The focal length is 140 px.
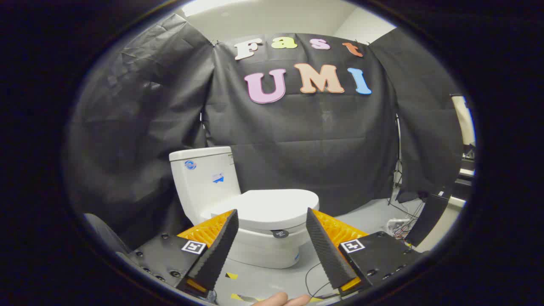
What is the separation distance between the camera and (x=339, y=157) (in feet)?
2.77

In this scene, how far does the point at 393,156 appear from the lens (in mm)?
804

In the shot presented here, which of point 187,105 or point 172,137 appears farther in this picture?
point 187,105

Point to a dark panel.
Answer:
[429, 217]

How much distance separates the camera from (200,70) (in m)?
0.76

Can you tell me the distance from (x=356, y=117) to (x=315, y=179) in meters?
0.57

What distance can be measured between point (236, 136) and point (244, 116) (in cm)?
16.4

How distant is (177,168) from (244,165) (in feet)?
1.67

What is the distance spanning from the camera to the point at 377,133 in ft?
2.58

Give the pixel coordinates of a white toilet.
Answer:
(255, 250)

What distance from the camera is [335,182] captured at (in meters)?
0.87

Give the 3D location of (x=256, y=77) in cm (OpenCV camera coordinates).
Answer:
(-13.8, -67.5, 84.4)

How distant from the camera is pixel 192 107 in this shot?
76.3cm

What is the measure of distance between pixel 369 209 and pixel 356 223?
286 millimetres

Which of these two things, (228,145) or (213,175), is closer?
(213,175)

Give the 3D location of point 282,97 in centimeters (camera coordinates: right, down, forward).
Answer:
(4.9, -47.1, 84.7)

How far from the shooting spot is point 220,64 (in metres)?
0.85

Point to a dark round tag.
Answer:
(279,233)

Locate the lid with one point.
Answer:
[268, 205]

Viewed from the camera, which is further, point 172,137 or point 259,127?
point 259,127

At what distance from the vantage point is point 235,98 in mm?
881
